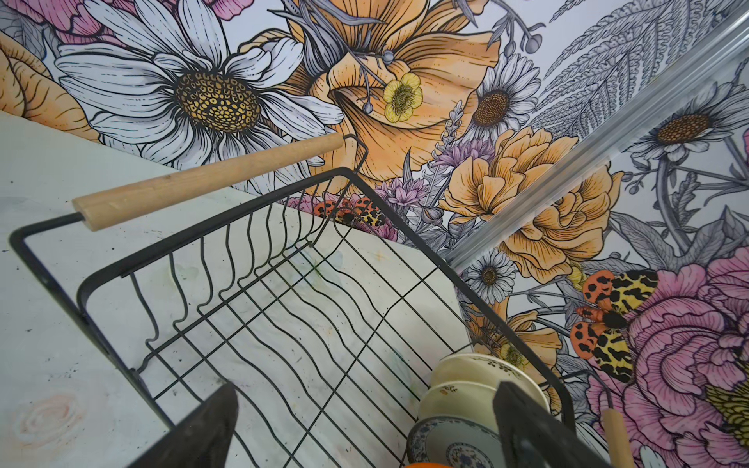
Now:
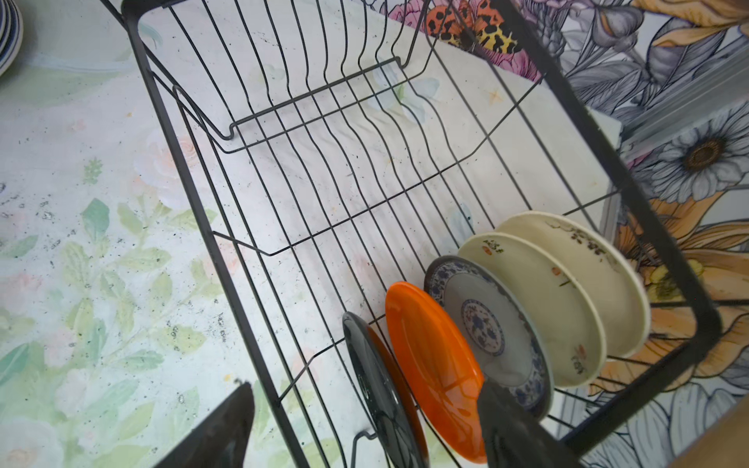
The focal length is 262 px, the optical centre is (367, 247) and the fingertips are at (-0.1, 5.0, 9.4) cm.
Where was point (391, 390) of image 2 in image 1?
out of view
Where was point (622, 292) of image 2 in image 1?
[531, 391]
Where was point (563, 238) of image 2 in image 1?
[487, 367]
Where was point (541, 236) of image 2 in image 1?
[472, 370]
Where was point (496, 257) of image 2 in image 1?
[452, 395]
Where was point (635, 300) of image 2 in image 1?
[536, 394]
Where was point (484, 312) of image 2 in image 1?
[470, 450]
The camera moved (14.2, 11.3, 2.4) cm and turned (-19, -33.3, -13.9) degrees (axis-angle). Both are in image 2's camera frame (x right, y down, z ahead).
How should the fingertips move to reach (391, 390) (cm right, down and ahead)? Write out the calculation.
Match in image 1: out of view, so can't triangulate
Estimated depth ≈ 17.3 cm
Right of the camera ≈ 1.6 cm
Down from the camera ≈ 8.8 cm
From the fingertips = (right, down, depth) − fingertips = (1.6, 8.8, 17.3) − (-0.1, 5.0, 9.4) = (1.7, 3.8, 7.9) cm
Between the fingers? no
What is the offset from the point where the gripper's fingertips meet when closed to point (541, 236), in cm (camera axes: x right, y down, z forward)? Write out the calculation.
Match in image 1: (472, 370)
Lens distortion: small, but non-square pixels can throw off triangulation
Estimated depth ≈ 24.0 cm
Right of the camera = (x − centre x) × depth ÷ focal length = (541 − 367) × 24.0 ÷ 262 = 15.9 cm
Down from the camera = (y − centre y) × depth ÷ focal length = (236 − 247) × 24.0 ÷ 262 = -1.0 cm
From the fingertips = (right, down, depth) − fingertips = (15.9, -1.0, 24.0) − (-0.1, 5.0, 9.4) = (16.0, -6.0, 14.6) cm
Between the fingers? no
